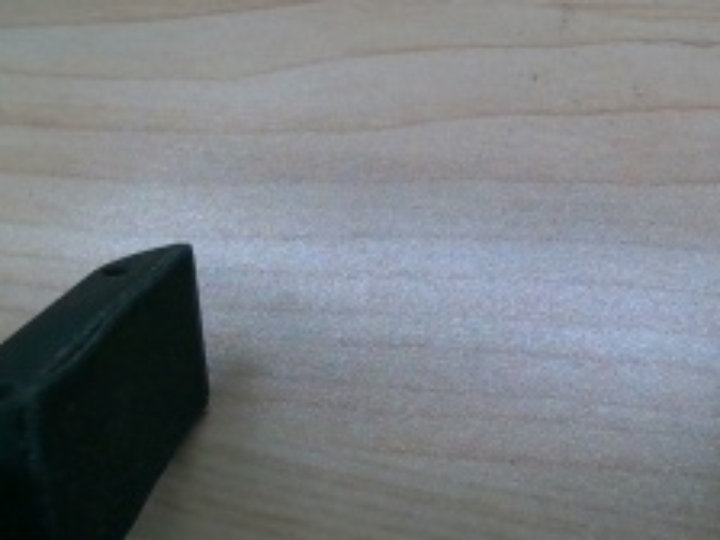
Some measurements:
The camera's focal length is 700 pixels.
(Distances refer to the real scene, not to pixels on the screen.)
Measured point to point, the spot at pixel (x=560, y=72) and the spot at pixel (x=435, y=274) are 0.05 m apart.
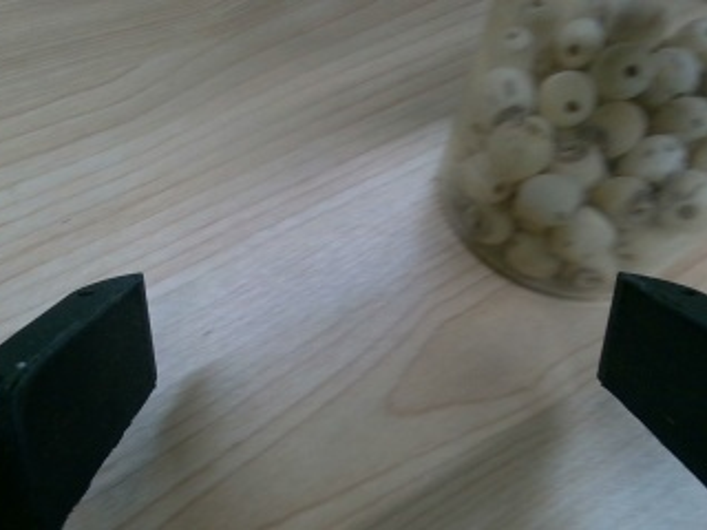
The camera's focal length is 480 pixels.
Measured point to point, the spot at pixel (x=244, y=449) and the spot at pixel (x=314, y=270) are 0.04 m apart.
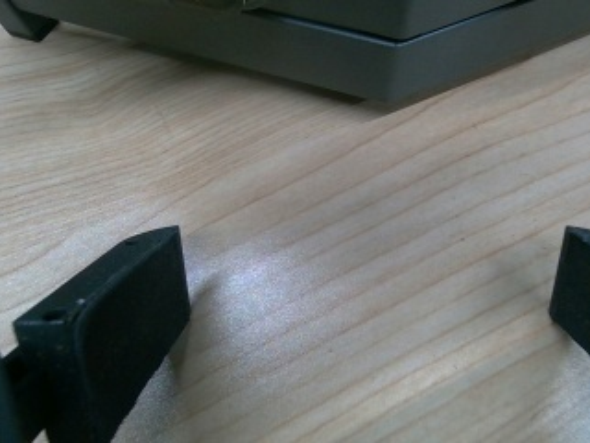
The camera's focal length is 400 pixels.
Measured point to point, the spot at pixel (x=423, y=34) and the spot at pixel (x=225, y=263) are 0.08 m apart.
